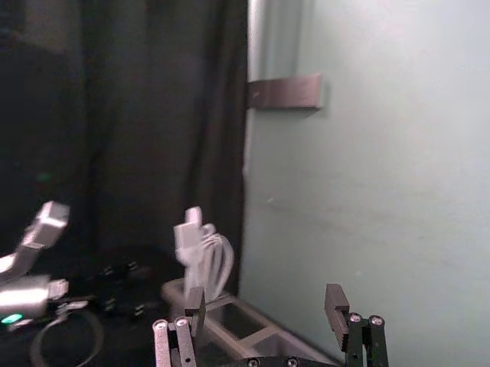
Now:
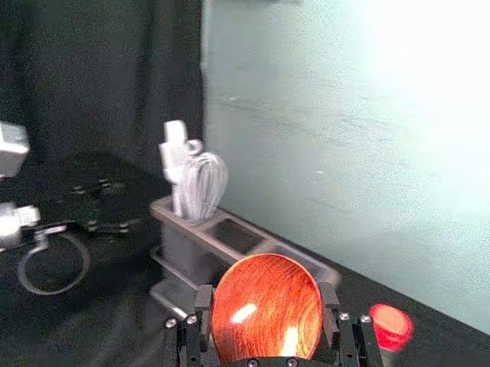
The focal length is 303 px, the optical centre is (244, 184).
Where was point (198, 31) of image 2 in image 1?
[241, 143]
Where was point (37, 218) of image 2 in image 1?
[64, 291]
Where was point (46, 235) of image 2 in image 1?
[67, 310]
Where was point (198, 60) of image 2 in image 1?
[241, 167]
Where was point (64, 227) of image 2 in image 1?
[85, 303]
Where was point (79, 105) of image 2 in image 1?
[133, 202]
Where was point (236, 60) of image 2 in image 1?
[273, 165]
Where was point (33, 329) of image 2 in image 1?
out of view
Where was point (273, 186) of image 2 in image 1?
[310, 289]
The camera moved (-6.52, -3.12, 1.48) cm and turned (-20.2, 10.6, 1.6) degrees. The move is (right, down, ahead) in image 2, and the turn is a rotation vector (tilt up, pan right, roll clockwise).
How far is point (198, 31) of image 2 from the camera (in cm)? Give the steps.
Same point in image 1: (241, 143)
Lens distortion: small
Without the rotation = (241, 143) rotated by (20.2, -10.6, -1.6) degrees = (177, 22)
Shift in x = 177 - 198 = -21 px
Pixels from centre = 177 - 244 = -67 px
Depth = (focal length × move right - pixels from centre × move ahead) / shift = (303 × (-6.52) - (-67) × 1.48) / (-21) = (-1975.56 - (-99.16)) / (-21) = -1876.4 / (-21) = 89.4 cm
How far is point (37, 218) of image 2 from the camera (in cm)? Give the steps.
Same point in image 1: (64, 291)
Lens distortion: small
Without the rotation = (64, 291) rotated by (20.2, -10.6, -1.6) degrees = (-4, 192)
Shift in x = -4 - 37 = -41 px
Pixels from centre = -4 - 244 = -248 px
Depth = (focal length × move right - pixels from centre × move ahead) / shift = (303 × (-6.52) - (-248) × 1.48) / (-41) = (-1975.56 - (-367.04)) / (-41) = -1608.52 / (-41) = 39.2 cm
